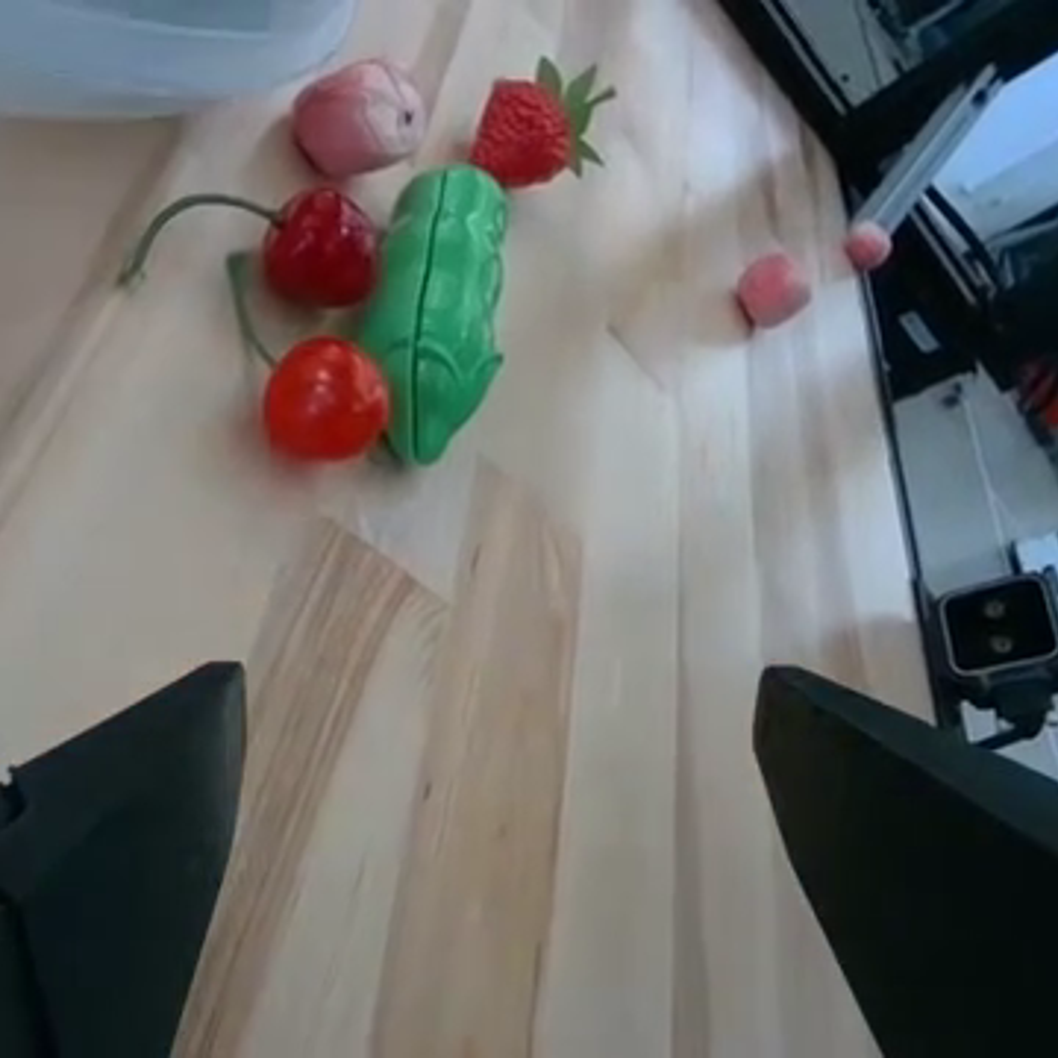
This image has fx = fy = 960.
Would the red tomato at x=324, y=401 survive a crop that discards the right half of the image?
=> Yes
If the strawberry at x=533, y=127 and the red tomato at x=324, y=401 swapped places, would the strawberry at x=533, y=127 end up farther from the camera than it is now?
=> No
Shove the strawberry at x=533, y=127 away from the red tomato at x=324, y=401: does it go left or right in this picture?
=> Right
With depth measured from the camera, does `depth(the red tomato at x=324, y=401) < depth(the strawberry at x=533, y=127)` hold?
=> Yes
